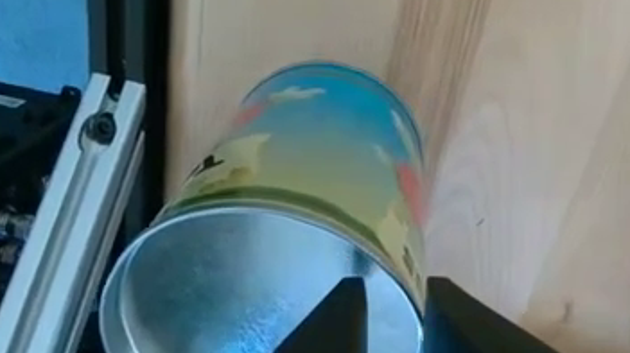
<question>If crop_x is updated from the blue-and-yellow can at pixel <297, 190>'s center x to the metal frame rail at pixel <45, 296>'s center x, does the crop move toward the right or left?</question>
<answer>Left.</answer>
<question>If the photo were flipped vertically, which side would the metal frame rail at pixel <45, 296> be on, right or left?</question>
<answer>Left.</answer>
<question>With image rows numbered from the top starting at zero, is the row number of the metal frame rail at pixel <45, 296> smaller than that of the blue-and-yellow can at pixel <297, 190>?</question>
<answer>No.</answer>
